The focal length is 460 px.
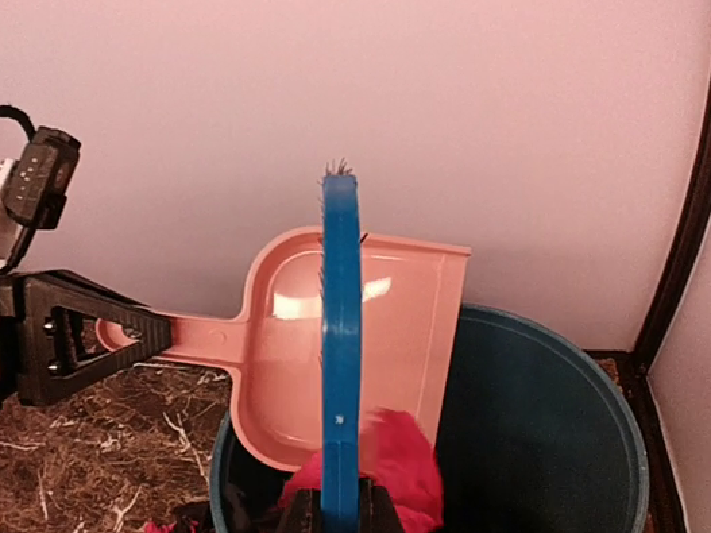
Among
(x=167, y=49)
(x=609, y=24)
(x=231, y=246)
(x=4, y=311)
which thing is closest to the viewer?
(x=4, y=311)

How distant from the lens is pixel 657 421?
0.534 metres

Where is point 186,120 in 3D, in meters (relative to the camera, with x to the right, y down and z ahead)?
(-0.221, -0.193, 0.562)

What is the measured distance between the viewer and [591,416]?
0.872 ft

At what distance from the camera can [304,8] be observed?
46.3 centimetres

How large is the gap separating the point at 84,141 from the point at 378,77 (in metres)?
0.451

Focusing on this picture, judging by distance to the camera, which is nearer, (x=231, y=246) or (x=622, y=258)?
(x=622, y=258)

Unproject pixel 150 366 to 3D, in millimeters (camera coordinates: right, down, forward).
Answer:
(-326, 159, 675)

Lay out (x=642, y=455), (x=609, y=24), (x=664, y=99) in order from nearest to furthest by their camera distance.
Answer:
(x=642, y=455), (x=609, y=24), (x=664, y=99)

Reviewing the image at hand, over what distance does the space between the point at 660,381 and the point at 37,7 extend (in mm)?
1074

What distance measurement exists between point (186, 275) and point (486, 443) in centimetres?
53.6

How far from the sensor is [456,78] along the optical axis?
0.481 m

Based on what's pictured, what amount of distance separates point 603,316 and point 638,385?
0.389 ft

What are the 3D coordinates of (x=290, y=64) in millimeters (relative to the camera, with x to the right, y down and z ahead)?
(-74, -237, 503)

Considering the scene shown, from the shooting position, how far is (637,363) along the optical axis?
62.7 cm

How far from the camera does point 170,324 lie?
22.6cm

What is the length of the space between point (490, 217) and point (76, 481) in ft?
2.131

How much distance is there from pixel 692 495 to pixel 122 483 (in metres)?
0.727

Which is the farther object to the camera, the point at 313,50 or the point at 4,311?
the point at 313,50

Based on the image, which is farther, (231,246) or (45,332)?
(231,246)

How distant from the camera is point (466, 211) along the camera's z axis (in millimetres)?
573

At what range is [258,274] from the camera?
0.246 metres

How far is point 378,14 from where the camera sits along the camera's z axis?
455 millimetres
